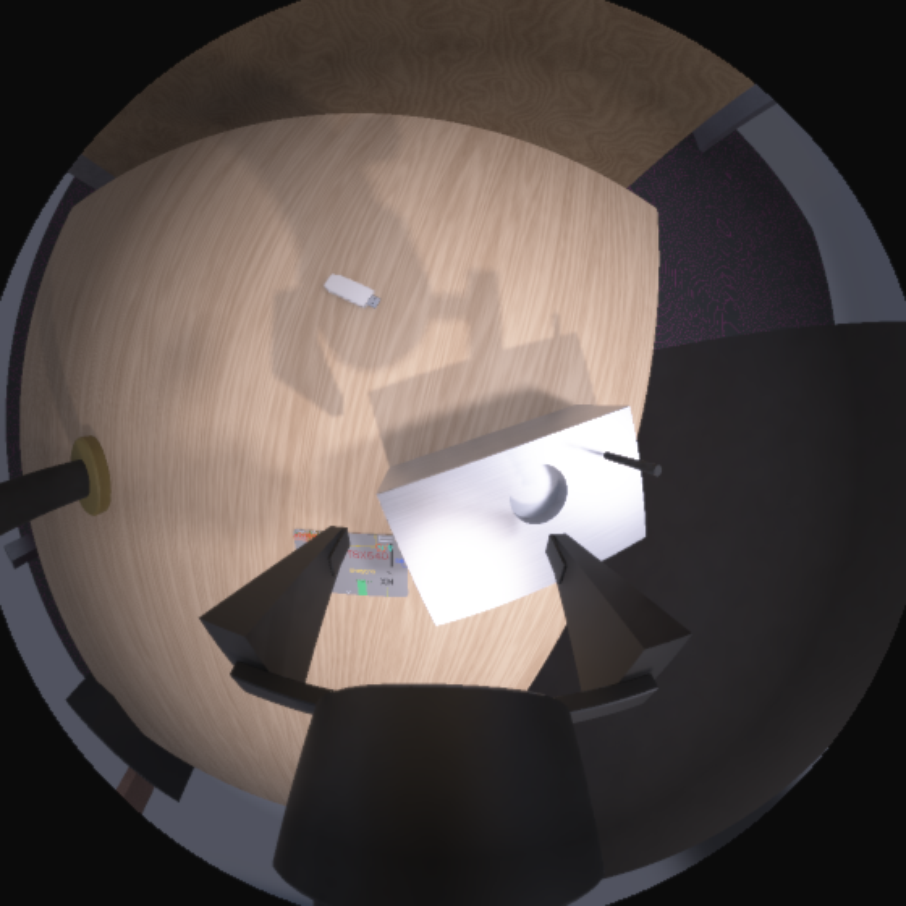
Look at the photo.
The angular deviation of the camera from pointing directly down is 11 degrees.
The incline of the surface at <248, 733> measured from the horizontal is 0 degrees.
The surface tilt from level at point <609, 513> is 0 degrees.
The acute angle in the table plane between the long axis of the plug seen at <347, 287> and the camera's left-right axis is 29 degrees.
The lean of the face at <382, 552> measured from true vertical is 90 degrees.
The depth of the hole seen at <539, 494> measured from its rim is 1.0 cm.
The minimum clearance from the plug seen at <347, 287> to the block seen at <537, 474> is 10.3 cm.
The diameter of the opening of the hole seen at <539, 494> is 3.2 cm.
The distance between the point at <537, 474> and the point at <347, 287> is 16.7 cm.
